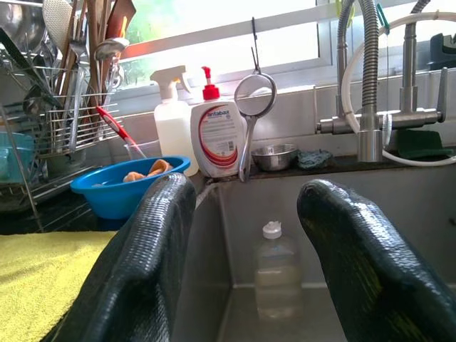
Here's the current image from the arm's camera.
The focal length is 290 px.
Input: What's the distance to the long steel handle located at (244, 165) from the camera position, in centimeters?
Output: Maybe 49.9 centimeters.
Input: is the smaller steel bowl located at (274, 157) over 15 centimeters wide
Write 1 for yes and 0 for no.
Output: 0
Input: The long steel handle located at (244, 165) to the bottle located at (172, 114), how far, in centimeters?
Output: Estimated: 16.0 centimeters.
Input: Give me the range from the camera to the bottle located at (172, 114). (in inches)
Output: The camera is 20.2 inches from the bottle located at (172, 114).
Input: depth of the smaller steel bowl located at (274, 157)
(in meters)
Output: Roughly 0.483 meters from the viewpoint.
